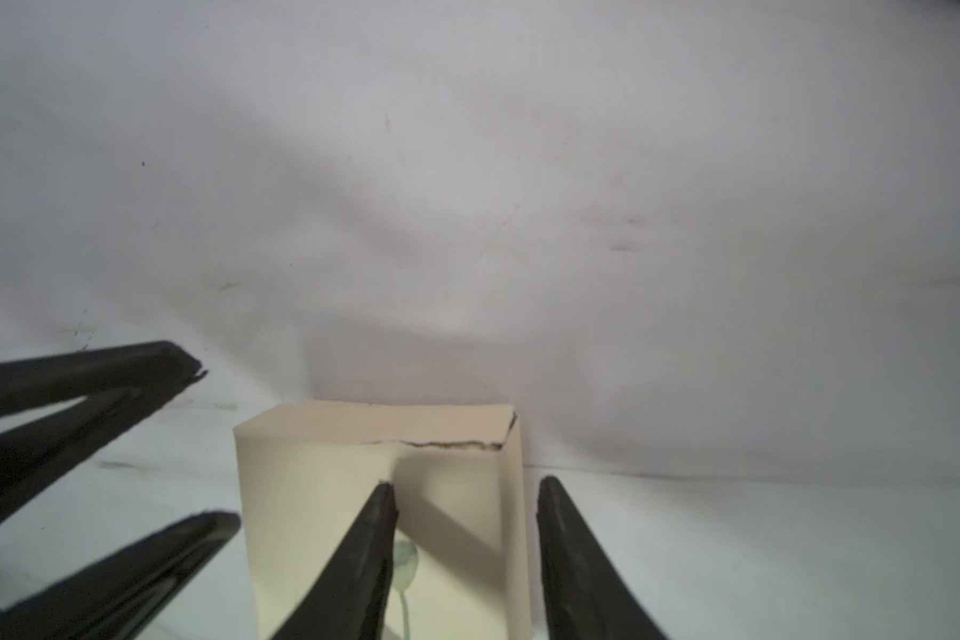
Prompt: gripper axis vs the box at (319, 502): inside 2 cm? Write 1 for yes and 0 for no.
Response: 0

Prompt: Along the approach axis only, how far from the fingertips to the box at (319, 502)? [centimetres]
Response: approx. 0.5 cm

